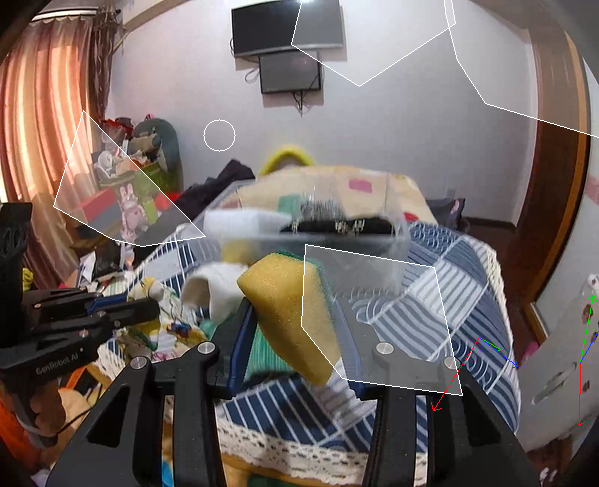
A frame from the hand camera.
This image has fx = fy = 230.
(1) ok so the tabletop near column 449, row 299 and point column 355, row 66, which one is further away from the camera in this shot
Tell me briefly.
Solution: Point column 355, row 66 lies farther out.
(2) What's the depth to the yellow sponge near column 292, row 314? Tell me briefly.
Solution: That's 9.6 centimetres.
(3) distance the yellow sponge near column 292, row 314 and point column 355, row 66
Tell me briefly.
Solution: About 163.5 centimetres, straight-line.
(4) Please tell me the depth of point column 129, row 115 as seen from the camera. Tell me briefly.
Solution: Approximately 143.9 centimetres.
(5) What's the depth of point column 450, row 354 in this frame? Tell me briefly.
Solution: Point column 450, row 354 sits about 16.4 centimetres away.
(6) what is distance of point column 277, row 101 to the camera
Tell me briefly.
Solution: I'd estimate 134.1 centimetres.
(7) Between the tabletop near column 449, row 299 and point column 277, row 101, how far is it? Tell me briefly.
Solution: Close to 157.6 centimetres.
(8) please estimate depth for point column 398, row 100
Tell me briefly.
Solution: It's roughly 119.5 centimetres from the lens.
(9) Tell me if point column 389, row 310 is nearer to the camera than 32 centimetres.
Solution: Yes
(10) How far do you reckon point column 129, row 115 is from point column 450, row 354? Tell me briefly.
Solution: Approximately 245.2 centimetres.
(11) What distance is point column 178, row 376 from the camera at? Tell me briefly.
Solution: Looks like 5.9 centimetres.
